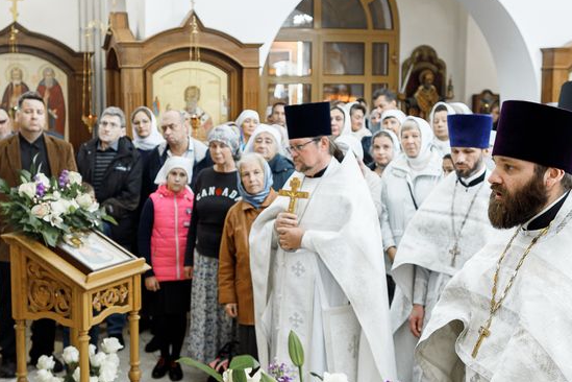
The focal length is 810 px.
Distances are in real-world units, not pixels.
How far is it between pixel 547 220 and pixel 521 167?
7.9 inches

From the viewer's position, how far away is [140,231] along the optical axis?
19.3 ft

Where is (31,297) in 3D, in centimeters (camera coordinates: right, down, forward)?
(-131, 55, 411)

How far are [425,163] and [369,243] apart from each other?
1.89m

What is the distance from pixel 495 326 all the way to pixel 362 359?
176 cm

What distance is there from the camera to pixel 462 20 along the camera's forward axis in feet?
54.0

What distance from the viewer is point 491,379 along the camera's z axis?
2558 millimetres

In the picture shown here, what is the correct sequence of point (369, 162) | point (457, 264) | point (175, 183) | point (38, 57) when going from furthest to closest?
point (38, 57), point (369, 162), point (175, 183), point (457, 264)

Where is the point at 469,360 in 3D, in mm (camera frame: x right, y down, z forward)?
(617, 570, 2752)

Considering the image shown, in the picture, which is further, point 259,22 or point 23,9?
point 23,9

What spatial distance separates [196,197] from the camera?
5742mm

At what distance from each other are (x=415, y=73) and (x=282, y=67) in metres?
2.84

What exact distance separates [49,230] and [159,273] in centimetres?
193

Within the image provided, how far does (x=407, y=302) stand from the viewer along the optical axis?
16.8 feet

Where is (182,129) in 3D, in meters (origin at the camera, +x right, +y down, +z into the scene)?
(-0.83, -0.49, 6.45)

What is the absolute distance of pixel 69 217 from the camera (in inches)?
162

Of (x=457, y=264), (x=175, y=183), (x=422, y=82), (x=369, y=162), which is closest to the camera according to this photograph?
(x=457, y=264)

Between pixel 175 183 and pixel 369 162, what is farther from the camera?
pixel 369 162

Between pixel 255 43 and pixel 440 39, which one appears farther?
pixel 440 39

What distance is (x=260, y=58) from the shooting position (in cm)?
985

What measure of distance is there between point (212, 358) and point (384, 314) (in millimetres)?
1982

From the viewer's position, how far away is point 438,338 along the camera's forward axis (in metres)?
2.98

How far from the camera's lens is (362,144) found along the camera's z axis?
29.1ft
